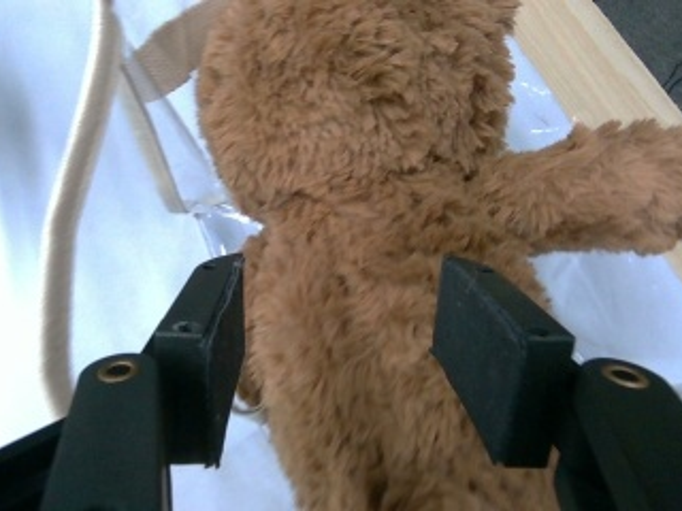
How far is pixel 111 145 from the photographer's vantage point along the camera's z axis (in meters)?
0.361

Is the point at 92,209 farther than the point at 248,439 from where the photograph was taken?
Yes

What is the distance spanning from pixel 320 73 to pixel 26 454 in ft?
0.452

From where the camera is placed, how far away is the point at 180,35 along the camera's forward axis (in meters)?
0.202

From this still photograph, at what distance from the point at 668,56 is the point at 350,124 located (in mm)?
1335

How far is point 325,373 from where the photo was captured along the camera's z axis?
0.151 meters

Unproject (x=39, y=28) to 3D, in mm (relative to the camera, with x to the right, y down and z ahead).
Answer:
(-274, -207, 393)

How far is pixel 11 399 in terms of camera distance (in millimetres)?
304

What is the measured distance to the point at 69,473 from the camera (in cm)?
4.7

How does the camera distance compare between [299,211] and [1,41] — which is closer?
[299,211]

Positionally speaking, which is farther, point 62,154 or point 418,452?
point 62,154

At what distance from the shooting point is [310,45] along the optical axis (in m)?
0.156

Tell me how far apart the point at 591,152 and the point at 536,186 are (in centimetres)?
2.2

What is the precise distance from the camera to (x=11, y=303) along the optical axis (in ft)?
1.062

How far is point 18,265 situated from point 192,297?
0.335 meters

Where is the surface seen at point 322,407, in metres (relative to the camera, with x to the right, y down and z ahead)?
(-0.006, 0.049, 0.149)

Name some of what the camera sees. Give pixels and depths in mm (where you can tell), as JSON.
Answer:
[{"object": "clear plastic bag", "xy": [73, 201]}, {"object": "brown teddy bear", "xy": [378, 213], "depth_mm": 158}]

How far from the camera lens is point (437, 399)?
14.0 centimetres
